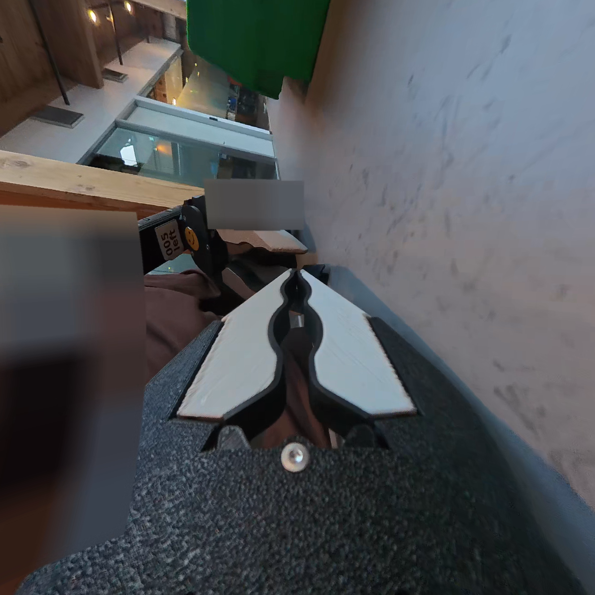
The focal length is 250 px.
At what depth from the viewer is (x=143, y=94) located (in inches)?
181.06

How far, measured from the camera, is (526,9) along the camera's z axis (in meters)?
0.062

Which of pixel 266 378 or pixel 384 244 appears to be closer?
pixel 266 378

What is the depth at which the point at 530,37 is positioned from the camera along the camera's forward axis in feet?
0.200

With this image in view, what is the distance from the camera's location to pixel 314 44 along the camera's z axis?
210 millimetres

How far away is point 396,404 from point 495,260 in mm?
46

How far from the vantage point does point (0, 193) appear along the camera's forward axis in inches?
26.17

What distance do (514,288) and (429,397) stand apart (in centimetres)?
3.5

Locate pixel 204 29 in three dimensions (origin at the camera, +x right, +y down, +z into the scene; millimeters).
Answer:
(-70, -201, 187)

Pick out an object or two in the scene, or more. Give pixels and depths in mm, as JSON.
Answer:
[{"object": "green box", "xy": [257, 41], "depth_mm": 200}]

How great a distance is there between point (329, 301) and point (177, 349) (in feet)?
0.883

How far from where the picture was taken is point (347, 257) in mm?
142

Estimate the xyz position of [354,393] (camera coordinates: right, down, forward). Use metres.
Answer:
(0.016, 0.027, 0.069)

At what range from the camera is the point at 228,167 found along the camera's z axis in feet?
13.530

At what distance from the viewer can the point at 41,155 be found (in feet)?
8.886

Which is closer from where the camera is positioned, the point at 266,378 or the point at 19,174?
the point at 266,378

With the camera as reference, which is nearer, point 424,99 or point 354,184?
point 424,99

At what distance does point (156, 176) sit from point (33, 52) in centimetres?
222.9
